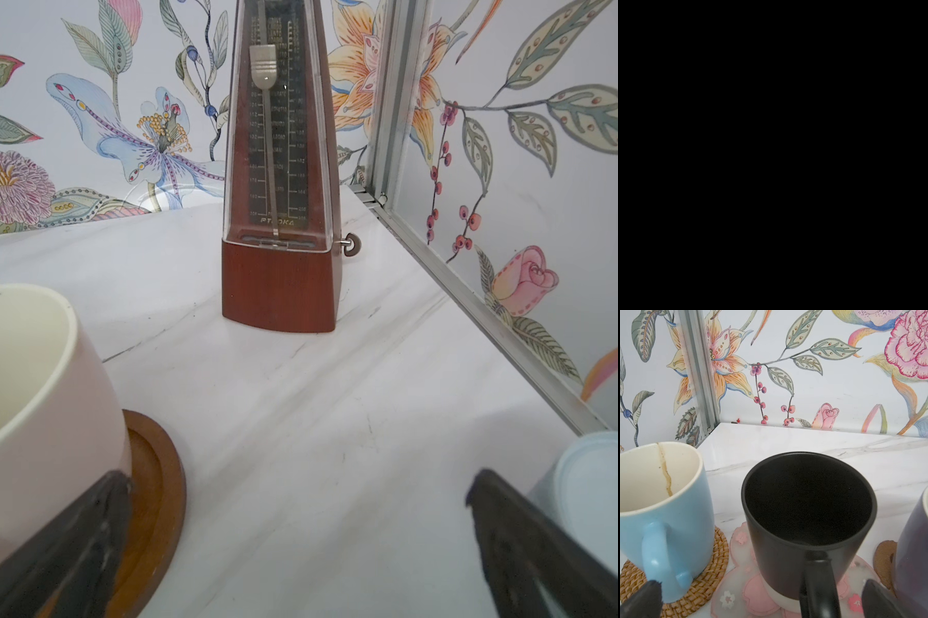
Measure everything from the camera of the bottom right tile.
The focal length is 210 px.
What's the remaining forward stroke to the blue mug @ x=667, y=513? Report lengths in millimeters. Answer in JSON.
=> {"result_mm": 48}
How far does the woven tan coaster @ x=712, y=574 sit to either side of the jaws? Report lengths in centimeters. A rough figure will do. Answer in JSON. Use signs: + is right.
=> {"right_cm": -5}
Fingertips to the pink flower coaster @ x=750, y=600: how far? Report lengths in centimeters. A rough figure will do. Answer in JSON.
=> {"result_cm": 11}
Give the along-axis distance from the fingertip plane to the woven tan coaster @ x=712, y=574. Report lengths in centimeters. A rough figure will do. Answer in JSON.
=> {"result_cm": 8}
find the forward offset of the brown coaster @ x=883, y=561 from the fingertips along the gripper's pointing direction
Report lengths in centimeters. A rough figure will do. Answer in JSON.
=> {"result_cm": 9}
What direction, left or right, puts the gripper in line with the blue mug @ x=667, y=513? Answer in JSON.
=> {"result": "left"}
